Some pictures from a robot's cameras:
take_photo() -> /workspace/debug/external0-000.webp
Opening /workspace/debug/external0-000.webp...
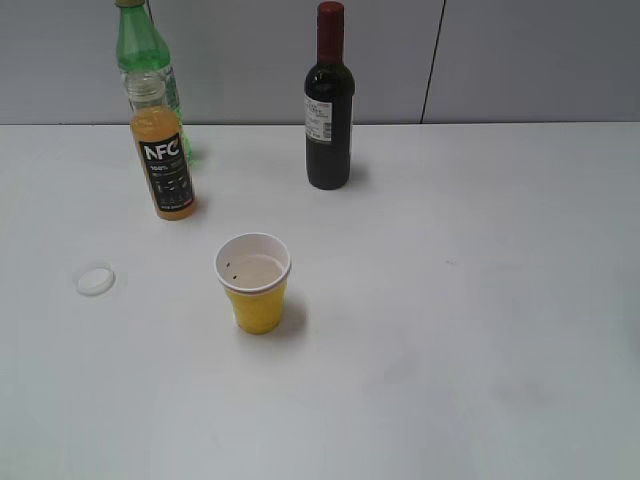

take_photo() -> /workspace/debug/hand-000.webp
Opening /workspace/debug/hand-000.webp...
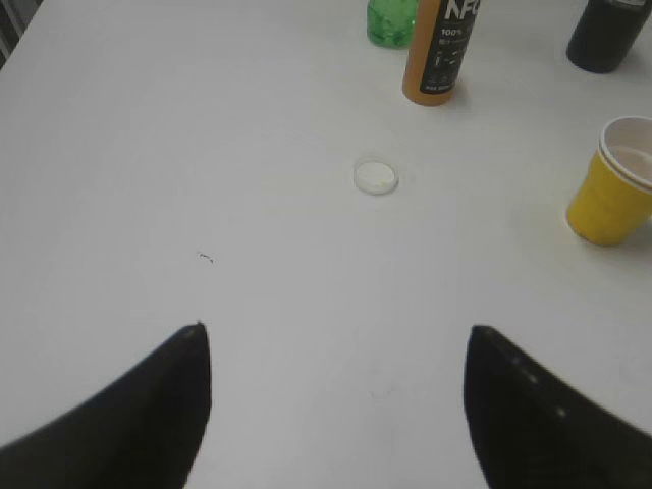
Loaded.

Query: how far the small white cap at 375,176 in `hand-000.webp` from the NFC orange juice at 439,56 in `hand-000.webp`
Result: About 0.123m.
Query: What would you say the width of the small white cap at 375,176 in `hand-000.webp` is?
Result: About 0.040m.
